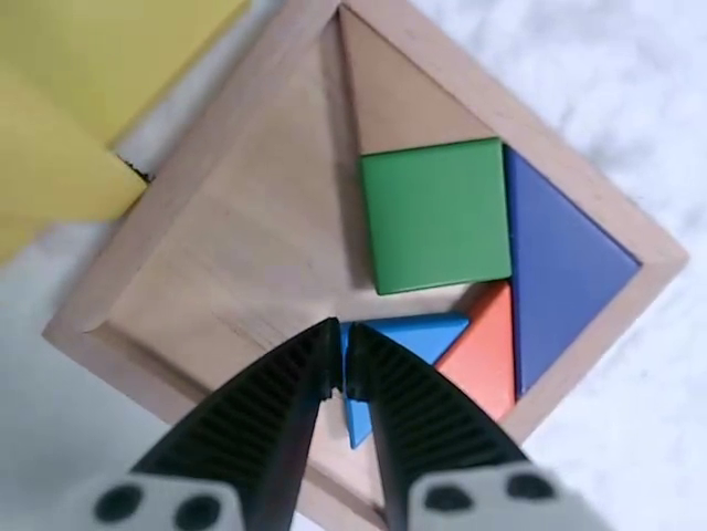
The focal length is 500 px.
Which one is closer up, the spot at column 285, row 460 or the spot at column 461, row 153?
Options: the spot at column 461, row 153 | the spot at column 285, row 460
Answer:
the spot at column 285, row 460
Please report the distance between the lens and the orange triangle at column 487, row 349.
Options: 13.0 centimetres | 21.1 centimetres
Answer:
13.0 centimetres
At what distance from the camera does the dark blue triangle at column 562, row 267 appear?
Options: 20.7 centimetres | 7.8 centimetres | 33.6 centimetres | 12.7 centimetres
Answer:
12.7 centimetres
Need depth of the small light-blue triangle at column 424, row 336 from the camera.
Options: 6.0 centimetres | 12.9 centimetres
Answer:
12.9 centimetres
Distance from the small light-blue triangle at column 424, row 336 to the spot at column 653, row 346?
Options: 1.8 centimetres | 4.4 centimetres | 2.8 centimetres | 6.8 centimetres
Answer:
6.8 centimetres
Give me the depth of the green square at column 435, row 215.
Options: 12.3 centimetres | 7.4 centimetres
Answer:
12.3 centimetres
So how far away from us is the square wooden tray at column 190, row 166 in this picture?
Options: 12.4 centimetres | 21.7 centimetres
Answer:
12.4 centimetres
